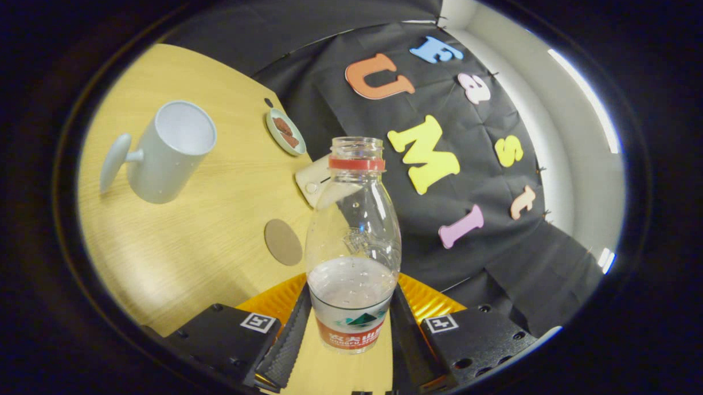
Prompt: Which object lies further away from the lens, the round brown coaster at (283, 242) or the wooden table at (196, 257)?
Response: round brown coaster

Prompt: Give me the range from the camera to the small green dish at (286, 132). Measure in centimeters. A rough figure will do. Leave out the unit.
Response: 60

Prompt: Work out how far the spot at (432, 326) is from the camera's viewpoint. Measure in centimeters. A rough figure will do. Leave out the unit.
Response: 6

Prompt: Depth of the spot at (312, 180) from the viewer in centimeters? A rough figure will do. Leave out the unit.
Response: 48

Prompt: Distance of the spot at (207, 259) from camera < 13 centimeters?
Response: No.

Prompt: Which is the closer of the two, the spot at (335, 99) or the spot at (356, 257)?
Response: spot at (356, 257)

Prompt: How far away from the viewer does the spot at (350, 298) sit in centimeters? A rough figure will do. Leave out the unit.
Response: 9

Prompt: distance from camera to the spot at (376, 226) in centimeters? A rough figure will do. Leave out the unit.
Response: 10

